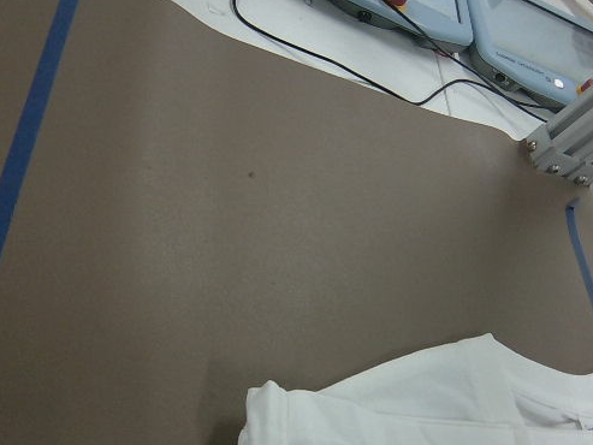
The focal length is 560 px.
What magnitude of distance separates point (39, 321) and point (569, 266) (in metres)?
0.371

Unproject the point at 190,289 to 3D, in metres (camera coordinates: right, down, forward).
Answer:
(-0.052, 0.033, 0.275)

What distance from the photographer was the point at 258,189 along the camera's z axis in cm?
33.0

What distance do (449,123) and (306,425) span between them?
0.292m

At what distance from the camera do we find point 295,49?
599mm

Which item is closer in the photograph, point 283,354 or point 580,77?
point 283,354

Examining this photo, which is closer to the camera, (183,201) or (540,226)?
(183,201)

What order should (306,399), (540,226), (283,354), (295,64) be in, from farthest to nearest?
(540,226)
(295,64)
(283,354)
(306,399)

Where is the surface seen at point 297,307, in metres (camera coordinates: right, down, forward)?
(0.001, 0.045, 0.298)

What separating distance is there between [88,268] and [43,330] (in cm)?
3.5

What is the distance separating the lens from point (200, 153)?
0.325m

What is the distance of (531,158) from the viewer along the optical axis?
474 millimetres

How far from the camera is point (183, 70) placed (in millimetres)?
355

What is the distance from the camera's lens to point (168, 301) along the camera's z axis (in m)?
0.267

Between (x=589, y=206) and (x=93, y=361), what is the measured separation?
0.427 meters

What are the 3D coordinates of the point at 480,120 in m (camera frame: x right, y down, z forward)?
(0.224, -0.123, 0.692)

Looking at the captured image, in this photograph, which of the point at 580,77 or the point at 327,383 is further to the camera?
the point at 580,77

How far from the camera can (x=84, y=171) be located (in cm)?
28.5

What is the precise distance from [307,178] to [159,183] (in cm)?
9.6

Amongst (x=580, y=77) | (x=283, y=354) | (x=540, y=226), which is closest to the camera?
(x=283, y=354)

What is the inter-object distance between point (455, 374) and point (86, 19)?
30.3 cm

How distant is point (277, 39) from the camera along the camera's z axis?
0.594 metres

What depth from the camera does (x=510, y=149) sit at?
1.550 ft
